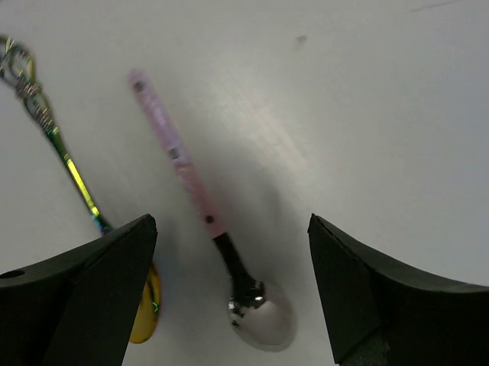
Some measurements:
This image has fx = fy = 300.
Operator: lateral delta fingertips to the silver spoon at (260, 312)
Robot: Right 1.8cm
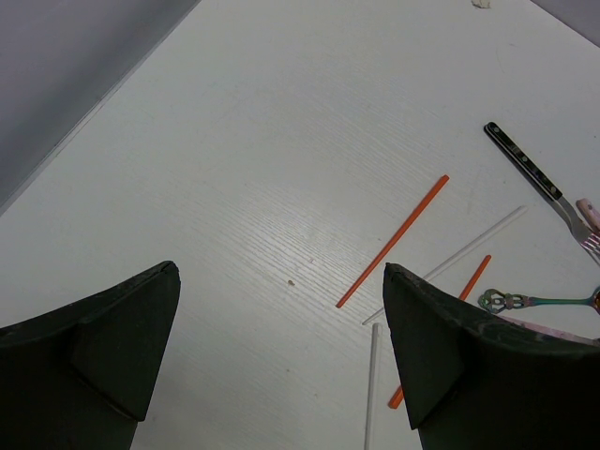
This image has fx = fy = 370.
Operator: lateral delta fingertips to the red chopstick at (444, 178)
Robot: Right 17.0cm
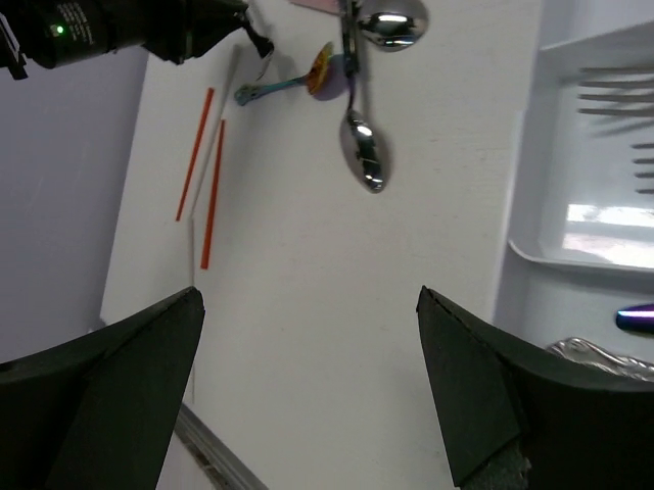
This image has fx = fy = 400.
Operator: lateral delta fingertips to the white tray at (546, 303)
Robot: Right 11.8cm
